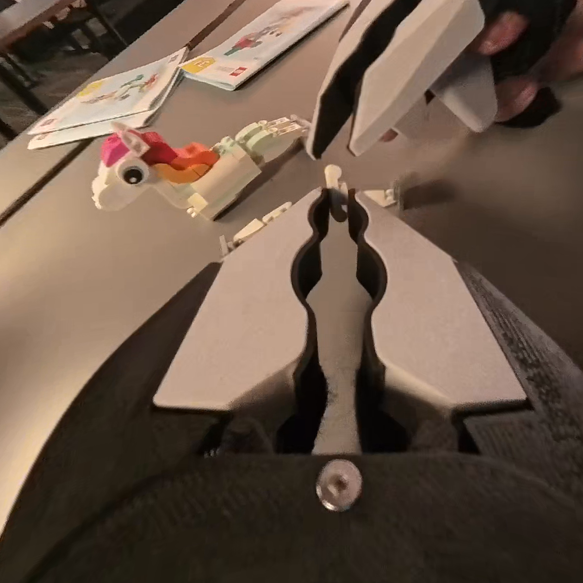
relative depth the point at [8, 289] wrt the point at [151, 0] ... -56 in
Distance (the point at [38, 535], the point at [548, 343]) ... 3 in
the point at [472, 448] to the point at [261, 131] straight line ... 9 in
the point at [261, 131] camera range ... 10 in
